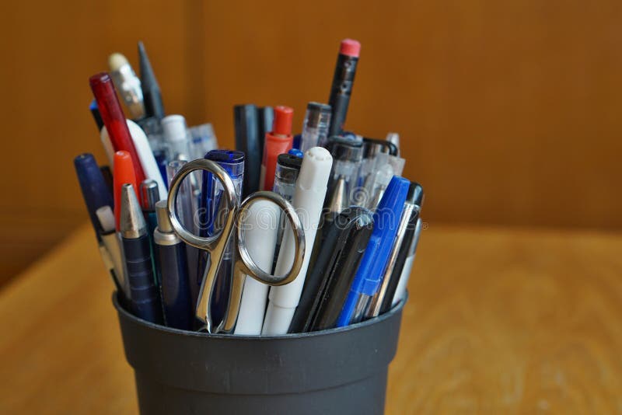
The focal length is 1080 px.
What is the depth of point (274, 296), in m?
0.426
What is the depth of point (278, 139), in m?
0.448
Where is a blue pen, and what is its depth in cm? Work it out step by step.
Location: (214, 223)
Edges: (214, 321), (221, 150)
Size in the image = √((221 − 214)² + (321 − 150)²) = 171 px
True size ≈ 6.8 cm
Depth = focal length × true size / size in the image = 1080 × 6.8 / 171 = 42.9 cm
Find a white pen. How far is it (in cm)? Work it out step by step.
Location: (309, 221)
Edges: (274, 333), (322, 147)
Size in the image = √((322 − 274)² + (333 − 147)²) = 192 px
True size ≈ 7.3 cm
Depth = focal length × true size / size in the image = 1080 × 7.3 / 192 = 41.1 cm
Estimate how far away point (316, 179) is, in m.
0.398
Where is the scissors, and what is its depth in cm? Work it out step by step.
Location: (222, 238)
Edges: (213, 162), (233, 328)
Size in the image = √((233 − 213)² + (328 − 162)²) = 167 px
True size ≈ 6.3 cm
Depth = focal length × true size / size in the image = 1080 × 6.3 / 167 = 40.7 cm
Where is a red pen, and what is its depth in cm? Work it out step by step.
Location: (115, 120)
Edges: (96, 74), (137, 187)
Size in the image = √((137 − 96)² + (187 − 74)²) = 120 px
True size ≈ 4.9 cm
Depth = focal length × true size / size in the image = 1080 × 4.9 / 120 = 44.1 cm
